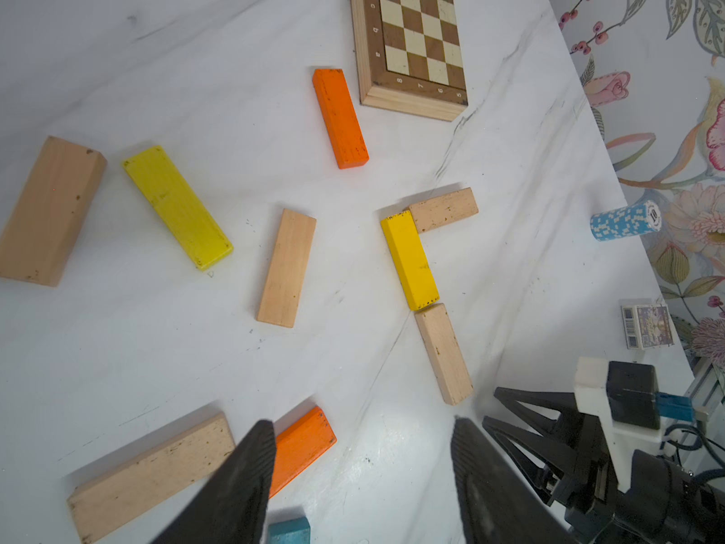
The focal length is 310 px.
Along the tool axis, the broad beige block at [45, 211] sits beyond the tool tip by 12.4 cm.
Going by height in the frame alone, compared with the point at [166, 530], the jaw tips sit higher.
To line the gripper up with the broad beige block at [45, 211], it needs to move 20.1 cm to the left.
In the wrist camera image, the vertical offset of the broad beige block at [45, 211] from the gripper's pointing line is 3.0 cm up.
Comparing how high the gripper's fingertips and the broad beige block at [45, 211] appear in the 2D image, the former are lower.
